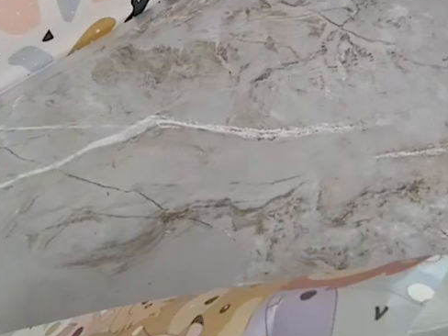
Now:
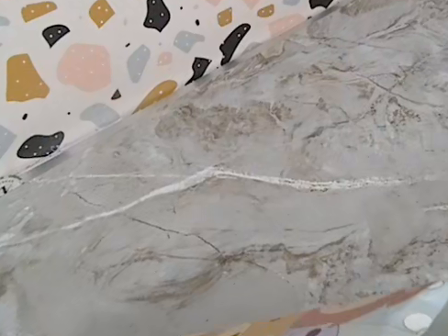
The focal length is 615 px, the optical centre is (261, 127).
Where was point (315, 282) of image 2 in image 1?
[262, 239]
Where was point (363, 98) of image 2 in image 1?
[313, 36]
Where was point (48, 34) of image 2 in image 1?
out of view
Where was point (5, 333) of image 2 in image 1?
out of view
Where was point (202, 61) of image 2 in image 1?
out of view
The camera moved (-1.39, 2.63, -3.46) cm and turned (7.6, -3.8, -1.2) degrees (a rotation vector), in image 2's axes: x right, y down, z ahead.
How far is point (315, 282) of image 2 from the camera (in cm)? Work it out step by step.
Same point in image 1: (262, 239)
Lens distortion: small, but non-square pixels can throw off triangulation
Depth ≈ 49.6 cm
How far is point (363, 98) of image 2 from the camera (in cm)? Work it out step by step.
Same point in image 1: (313, 36)
Lens distortion: small, but non-square pixels can throw off triangulation
Depth ≈ 65.4 cm
